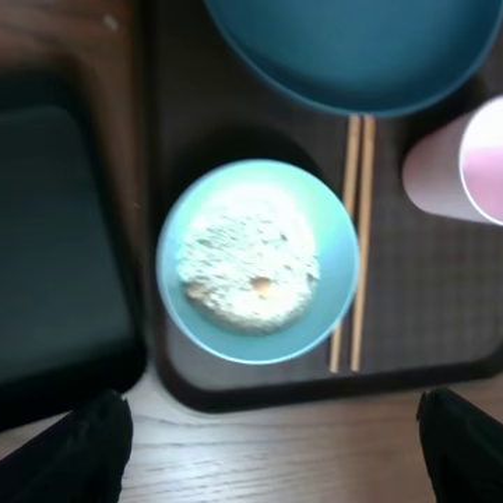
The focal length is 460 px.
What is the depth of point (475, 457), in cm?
7.2
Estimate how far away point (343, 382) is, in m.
0.337
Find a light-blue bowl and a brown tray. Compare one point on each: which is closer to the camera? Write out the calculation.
Light-blue bowl: pixel (257, 350), depth ~ 28.8 cm
Brown tray: pixel (450, 306), depth ~ 35.6 cm
Depths: 28.8 < 35.6
Answer: light-blue bowl
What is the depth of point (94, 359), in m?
0.294
